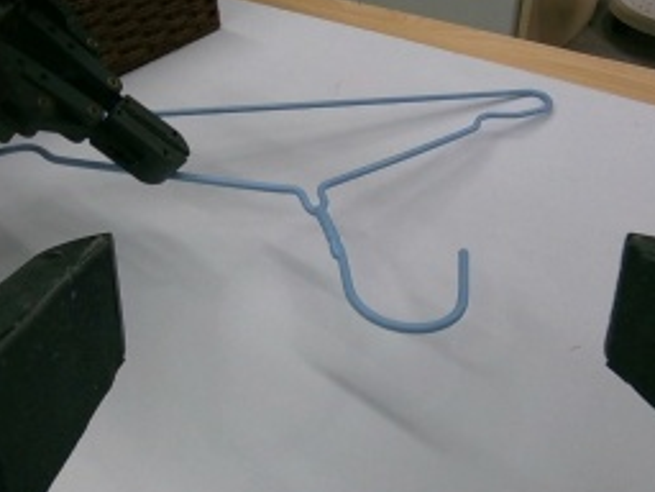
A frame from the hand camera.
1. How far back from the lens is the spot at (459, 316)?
256 millimetres.
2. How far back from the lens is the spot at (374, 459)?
212 millimetres.
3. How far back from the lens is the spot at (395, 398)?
230 millimetres.
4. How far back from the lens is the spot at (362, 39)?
482 millimetres.
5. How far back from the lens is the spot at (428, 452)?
213 millimetres.
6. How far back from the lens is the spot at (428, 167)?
341 millimetres.
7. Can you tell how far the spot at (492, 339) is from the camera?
248 millimetres.
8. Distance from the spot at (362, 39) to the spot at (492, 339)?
325 millimetres.
